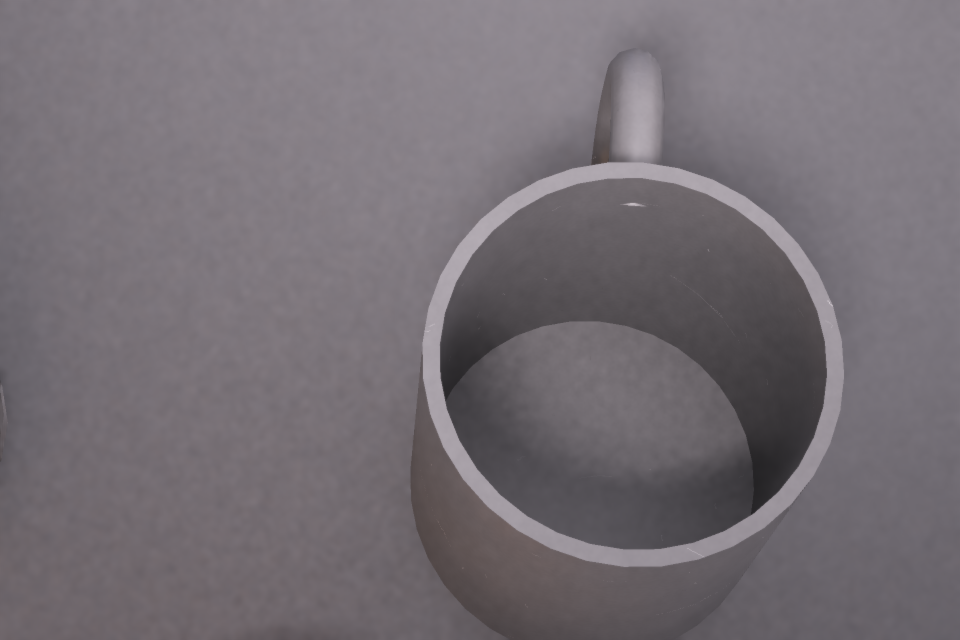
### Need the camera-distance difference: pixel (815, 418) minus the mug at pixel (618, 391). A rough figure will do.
-8 centimeters

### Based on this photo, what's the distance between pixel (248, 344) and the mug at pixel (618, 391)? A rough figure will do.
8 centimeters

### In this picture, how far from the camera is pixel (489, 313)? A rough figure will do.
50 centimeters

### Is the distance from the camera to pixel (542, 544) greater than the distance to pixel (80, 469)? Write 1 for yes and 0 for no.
0

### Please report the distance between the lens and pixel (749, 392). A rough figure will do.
51 centimeters

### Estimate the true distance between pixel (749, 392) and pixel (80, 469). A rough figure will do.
14 centimeters

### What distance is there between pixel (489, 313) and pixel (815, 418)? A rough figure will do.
8 centimeters

